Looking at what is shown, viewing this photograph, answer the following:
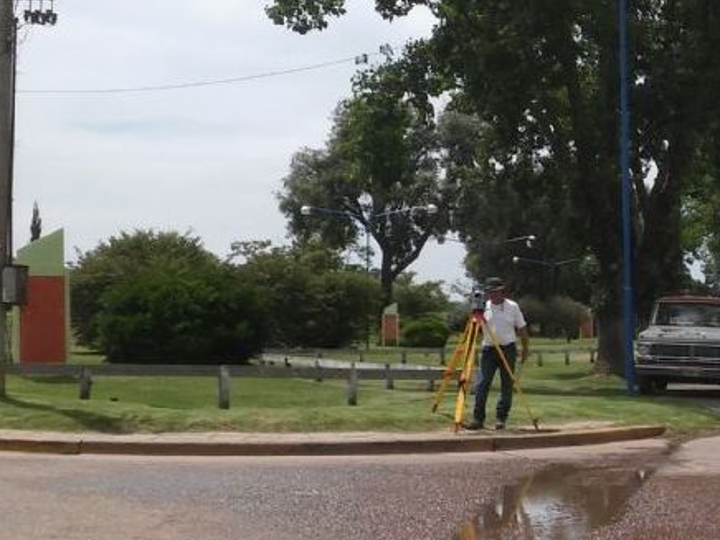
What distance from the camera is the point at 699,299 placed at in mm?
25436

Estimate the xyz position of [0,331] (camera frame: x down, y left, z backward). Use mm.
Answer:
(796, 4625, -17733)

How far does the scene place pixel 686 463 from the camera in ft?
42.6

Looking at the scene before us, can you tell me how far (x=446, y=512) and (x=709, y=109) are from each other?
2083 cm

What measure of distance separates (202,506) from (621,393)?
51.6 feet

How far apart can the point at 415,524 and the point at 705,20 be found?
2117cm

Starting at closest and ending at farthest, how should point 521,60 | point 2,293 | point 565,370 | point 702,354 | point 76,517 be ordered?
point 76,517 < point 2,293 < point 702,354 < point 521,60 < point 565,370

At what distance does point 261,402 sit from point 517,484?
9.24 meters

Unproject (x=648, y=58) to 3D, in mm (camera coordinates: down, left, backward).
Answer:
(-4598, -6254, -28818)

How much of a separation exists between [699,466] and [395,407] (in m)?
5.29

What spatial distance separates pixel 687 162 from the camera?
1232 inches

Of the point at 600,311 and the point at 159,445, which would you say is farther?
the point at 600,311

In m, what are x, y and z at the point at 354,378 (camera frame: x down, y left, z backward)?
(1.51, 0.08, -18.54)

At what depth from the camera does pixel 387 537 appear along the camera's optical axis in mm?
8669

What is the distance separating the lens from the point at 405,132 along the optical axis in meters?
33.7

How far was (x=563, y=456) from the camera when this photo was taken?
45.0ft

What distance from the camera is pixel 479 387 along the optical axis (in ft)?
50.4

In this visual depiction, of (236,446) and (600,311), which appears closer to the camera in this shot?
(236,446)

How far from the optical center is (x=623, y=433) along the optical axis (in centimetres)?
1582

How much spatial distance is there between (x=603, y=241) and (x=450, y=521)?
22433 mm

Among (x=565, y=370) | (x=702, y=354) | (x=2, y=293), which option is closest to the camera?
(x=2, y=293)

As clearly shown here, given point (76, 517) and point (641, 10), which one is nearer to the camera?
point (76, 517)

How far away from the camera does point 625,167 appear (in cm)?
2512
